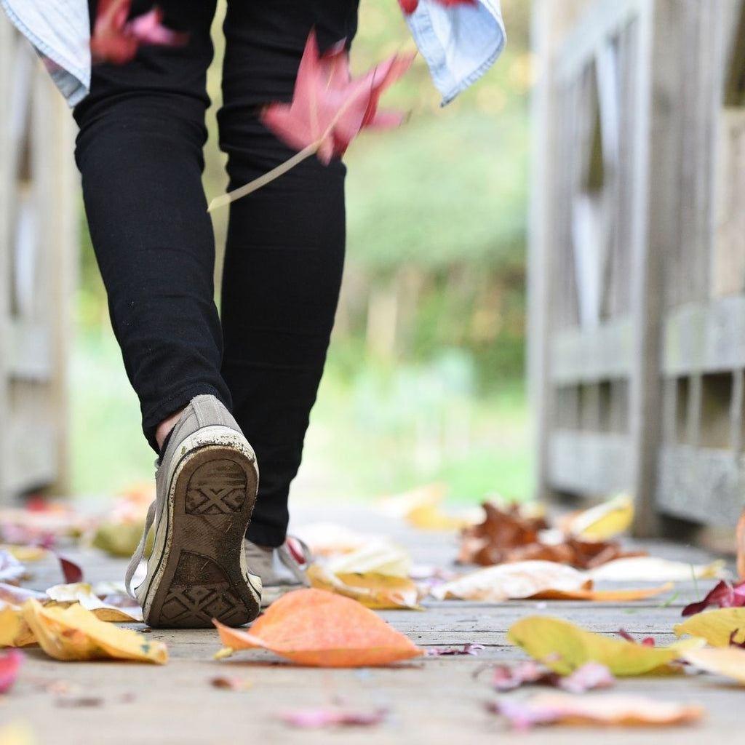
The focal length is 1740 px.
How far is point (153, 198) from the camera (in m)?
1.63
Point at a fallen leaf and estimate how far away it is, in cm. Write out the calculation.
Pixel: (594, 711)
Endpoints: (490, 709), (703, 712)
Span in pixels = √((703 − 490)² + (712 − 709)²) = 213 px
True span ≈ 15.3 cm
Depth = focal length × true span ÷ span in pixels = 1740 × 15.3 ÷ 213 = 125.0 cm
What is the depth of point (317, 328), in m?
1.78
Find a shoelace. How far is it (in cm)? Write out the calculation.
Pixel: (140, 551)
Endpoints: (126, 593), (154, 501)
Span in pixels = √((154 − 126)² + (593 − 501)²) = 96 px
True span ≈ 9.1 cm
Depth = focal length × true span ÷ span in pixels = 1740 × 9.1 ÷ 96 = 164.9 cm
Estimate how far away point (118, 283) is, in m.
1.62
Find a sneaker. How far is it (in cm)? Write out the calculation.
Pixel: (201, 525)
Endpoints: (190, 628), (212, 396)
Span in pixels = √((212 − 190)² + (628 − 396)²) = 233 px
True span ≈ 20.9 cm
Depth = focal length × true span ÷ span in pixels = 1740 × 20.9 ÷ 233 = 156.1 cm
